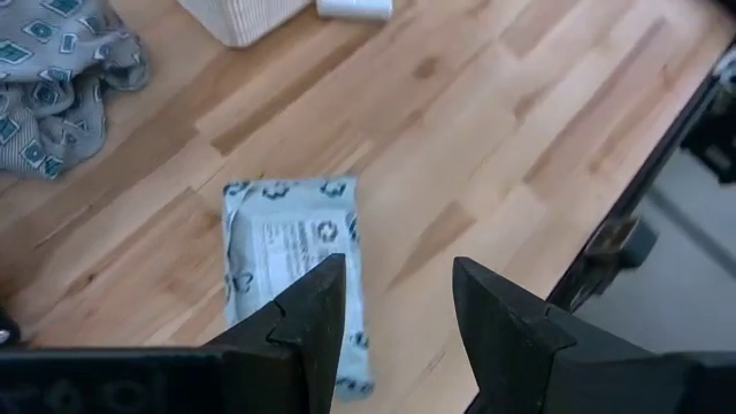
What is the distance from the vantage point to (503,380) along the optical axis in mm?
77

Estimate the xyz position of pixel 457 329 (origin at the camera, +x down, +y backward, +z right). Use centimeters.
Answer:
(11.0, -34.6, 8.0)

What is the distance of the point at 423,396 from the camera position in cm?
32.7

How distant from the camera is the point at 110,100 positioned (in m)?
0.340

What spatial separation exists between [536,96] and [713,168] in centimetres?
49.1

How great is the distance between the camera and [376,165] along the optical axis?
1.215 ft

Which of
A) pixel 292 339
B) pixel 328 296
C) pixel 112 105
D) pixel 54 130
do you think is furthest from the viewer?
pixel 112 105

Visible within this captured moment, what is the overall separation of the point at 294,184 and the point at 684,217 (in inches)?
70.98

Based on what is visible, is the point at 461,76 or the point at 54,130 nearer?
the point at 54,130

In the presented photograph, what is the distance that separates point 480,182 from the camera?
0.386 meters

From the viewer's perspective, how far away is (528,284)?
0.368 m

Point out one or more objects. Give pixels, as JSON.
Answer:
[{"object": "soft packet", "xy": [297, 270]}]

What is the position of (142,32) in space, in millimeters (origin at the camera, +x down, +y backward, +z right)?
(-174, -361, -223)

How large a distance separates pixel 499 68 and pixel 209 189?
1.110 ft

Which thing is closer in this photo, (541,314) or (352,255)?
(541,314)

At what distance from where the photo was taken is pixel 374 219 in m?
0.356

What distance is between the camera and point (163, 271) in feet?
1.030

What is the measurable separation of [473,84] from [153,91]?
0.327m
